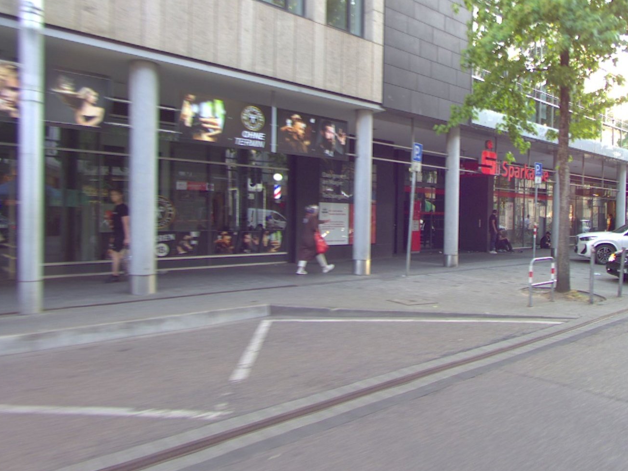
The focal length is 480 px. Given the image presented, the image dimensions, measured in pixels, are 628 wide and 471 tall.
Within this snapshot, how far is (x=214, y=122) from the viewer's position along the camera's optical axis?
30.2ft

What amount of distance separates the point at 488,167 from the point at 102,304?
37.8 ft

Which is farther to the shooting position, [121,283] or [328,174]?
[328,174]

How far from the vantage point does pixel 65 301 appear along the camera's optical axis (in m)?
7.74

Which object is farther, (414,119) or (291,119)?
(414,119)

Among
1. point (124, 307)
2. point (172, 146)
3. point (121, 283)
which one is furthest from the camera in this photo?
point (172, 146)

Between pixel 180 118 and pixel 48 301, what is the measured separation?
3.57 m

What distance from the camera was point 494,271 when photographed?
40.8ft

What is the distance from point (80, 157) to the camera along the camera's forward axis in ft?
40.8

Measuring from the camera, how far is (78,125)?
787 cm

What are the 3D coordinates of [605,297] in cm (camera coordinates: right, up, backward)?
(598, -123, -937)

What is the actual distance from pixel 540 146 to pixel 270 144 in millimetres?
12189

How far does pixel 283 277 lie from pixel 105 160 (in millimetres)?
6021

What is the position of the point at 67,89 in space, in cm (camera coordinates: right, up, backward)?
(-378, 217, -775)

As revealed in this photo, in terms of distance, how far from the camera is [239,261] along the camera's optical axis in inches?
516

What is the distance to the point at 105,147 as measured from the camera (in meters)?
13.0

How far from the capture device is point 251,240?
1333 cm

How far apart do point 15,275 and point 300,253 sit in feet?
18.9

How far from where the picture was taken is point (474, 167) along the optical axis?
17.0 m

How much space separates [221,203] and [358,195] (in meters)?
6.96

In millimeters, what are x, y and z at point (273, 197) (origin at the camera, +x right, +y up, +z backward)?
(-1130, 1071, -13930)

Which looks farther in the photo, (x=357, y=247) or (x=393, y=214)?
(x=393, y=214)

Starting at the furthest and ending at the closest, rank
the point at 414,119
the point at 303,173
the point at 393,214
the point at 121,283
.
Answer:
the point at 393,214 > the point at 303,173 > the point at 414,119 > the point at 121,283
